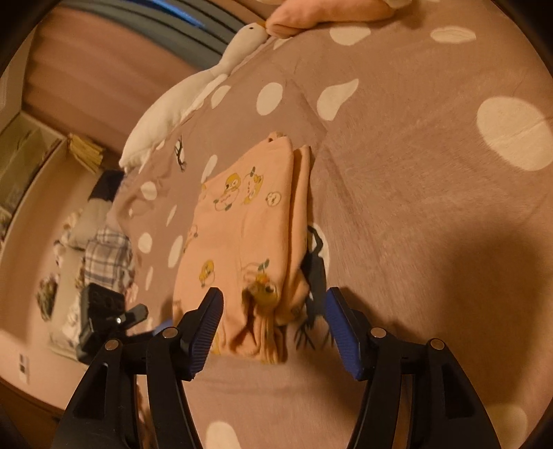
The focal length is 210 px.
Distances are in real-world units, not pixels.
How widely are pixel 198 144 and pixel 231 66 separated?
40.1cm

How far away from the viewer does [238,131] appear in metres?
0.35

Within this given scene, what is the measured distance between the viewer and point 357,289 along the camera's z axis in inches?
3.93

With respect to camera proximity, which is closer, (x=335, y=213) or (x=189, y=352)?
(x=189, y=352)

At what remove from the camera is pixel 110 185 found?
1.10 m

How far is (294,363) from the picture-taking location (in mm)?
108

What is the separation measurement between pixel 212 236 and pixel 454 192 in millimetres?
199

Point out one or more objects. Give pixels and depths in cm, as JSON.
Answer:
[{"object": "white goose plush", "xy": [194, 100], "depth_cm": 54.9}, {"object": "garment", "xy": [241, 241], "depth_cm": 16.6}]

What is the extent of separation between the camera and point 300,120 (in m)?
0.22

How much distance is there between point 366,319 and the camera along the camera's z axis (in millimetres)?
81

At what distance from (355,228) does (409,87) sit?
13.6cm

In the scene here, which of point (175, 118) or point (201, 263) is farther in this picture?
point (175, 118)

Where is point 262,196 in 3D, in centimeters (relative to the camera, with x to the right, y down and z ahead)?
(-1.0, -3.2, 16.9)

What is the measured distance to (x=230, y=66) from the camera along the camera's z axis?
1.821 ft

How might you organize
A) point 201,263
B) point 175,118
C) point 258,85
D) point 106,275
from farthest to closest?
point 106,275
point 175,118
point 258,85
point 201,263

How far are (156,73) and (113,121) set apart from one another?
487 mm

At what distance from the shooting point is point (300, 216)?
0.15 m

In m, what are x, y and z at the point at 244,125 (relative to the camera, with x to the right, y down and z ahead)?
(-0.056, -0.200, 0.343)
